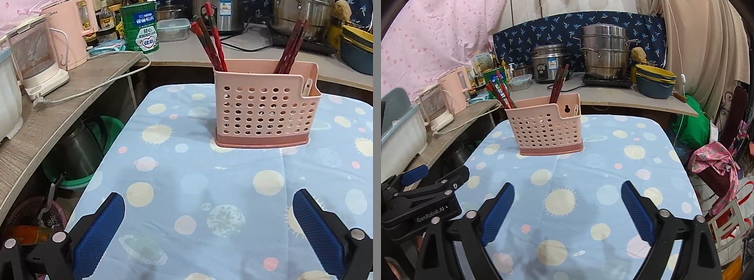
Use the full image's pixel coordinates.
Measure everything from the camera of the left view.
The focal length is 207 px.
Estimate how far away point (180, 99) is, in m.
0.518
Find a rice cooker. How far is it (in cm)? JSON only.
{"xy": [220, 4], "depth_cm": 73.0}
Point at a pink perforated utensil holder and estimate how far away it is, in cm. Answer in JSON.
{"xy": [265, 111], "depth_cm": 32.6}
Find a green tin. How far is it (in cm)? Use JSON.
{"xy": [139, 26], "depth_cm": 60.4}
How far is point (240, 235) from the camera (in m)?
0.249
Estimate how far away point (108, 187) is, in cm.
31.1
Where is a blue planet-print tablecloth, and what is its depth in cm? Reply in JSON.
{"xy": [207, 216], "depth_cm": 27.4}
